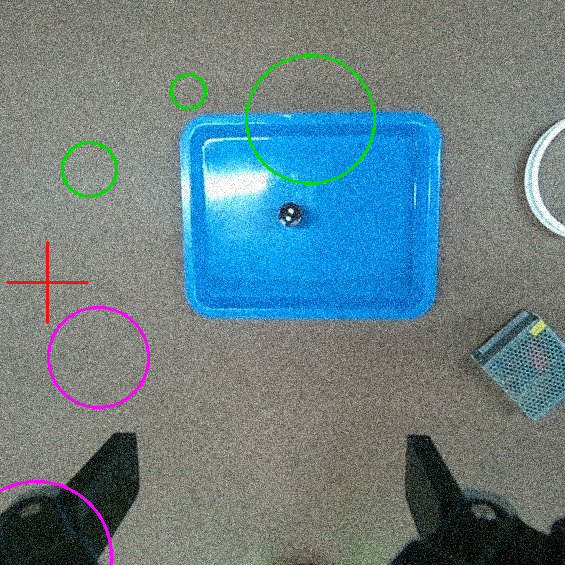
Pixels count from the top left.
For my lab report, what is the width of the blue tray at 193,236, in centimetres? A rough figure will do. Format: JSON {"estimate_cm": 33}
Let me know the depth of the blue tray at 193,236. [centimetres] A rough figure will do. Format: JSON {"estimate_cm": 61}
